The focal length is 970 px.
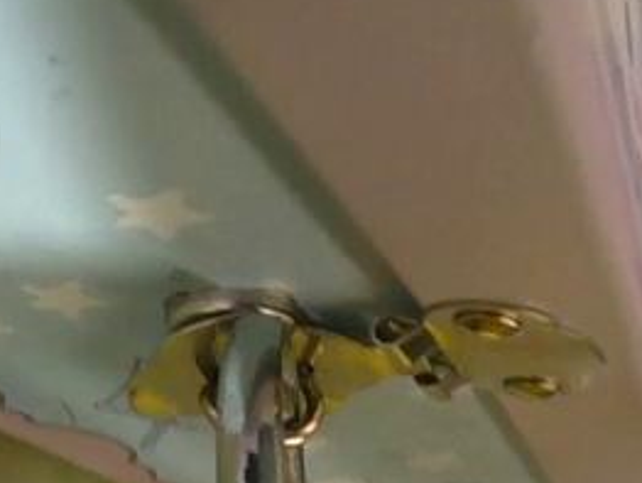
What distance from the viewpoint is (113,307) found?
76mm

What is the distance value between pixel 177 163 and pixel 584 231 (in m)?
0.025

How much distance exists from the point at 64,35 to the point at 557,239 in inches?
1.25

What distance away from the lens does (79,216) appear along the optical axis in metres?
0.064

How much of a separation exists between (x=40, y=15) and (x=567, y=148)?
0.028 metres

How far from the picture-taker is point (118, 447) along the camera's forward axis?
0.389 feet

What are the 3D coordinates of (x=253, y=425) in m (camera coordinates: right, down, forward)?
(-0.004, 0.012, 0.061)

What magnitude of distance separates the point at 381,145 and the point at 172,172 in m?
0.013

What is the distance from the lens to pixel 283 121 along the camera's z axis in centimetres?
5.2

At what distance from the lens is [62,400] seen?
10.1 centimetres

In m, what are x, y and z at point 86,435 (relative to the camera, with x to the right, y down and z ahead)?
(-0.028, 0.023, 0.114)

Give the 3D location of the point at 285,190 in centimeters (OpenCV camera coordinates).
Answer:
(-0.2, -0.3, 5.8)

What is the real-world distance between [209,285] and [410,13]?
32mm

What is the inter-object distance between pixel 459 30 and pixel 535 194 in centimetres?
1.5

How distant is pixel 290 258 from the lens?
0.065 meters

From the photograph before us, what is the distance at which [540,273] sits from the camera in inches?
2.53

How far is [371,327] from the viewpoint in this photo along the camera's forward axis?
7.4 cm

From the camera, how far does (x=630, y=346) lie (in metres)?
0.076
